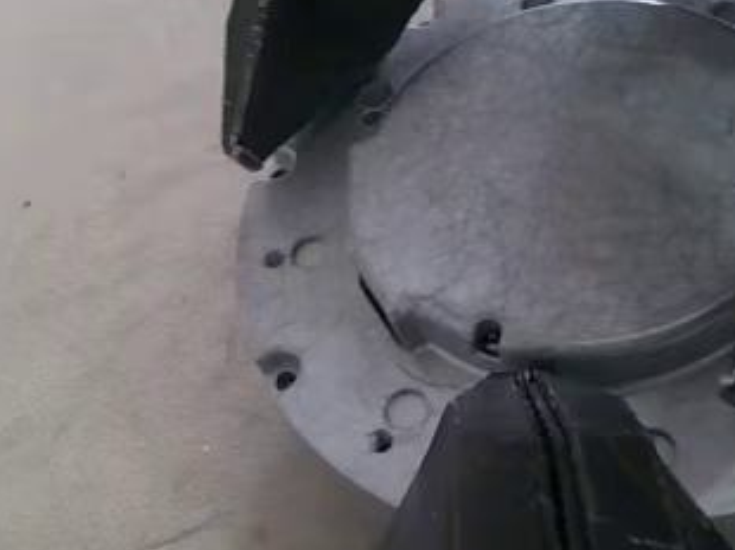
* **distance from camera to pixel (491,55):** 0.14 metres.
* **depth of pixel (643,382):** 0.11 metres.
* **pixel (693,247) → pixel (420,240) length:** 0.03 metres.
* **distance from camera to pixel (693,247):** 0.11 metres.
* **direct distance pixel (491,55)–pixel (532,477):** 0.08 metres.
* **camera depth of pixel (245,46):** 0.13 metres.
* **pixel (420,240) z-depth:** 0.12 metres.
